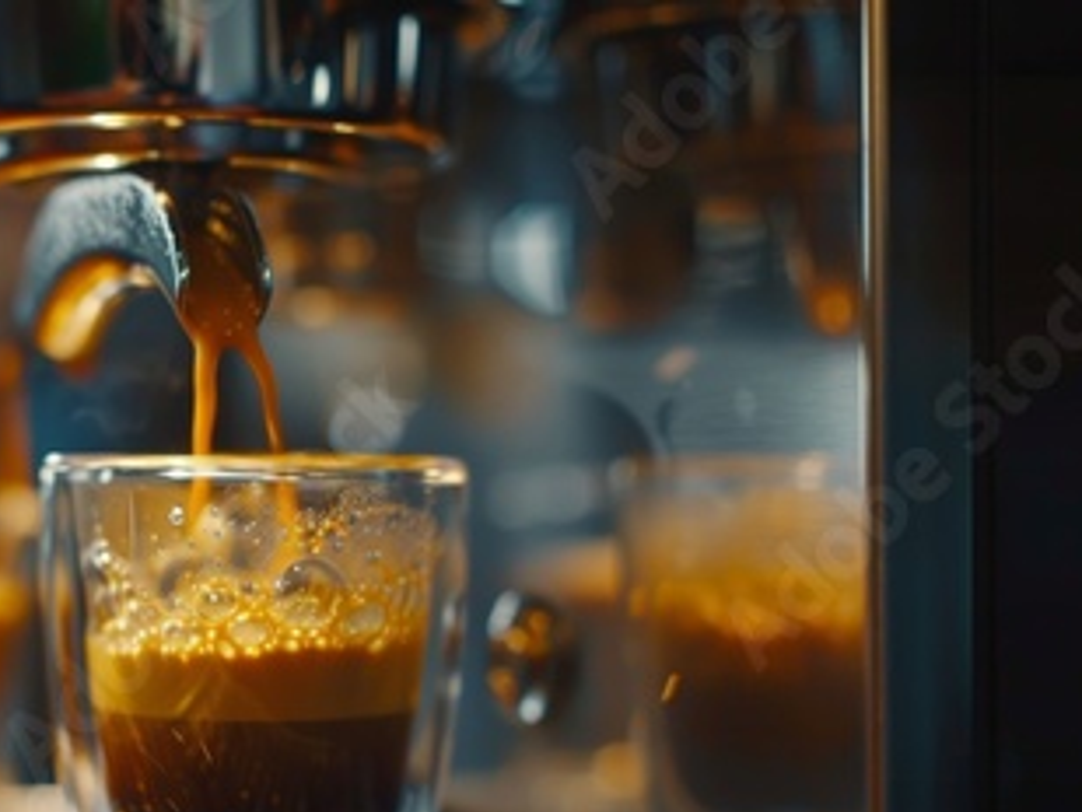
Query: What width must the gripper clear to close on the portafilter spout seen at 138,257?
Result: 35 mm
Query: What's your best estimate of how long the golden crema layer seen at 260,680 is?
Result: 47 mm
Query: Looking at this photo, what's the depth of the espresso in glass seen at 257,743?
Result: 488 mm
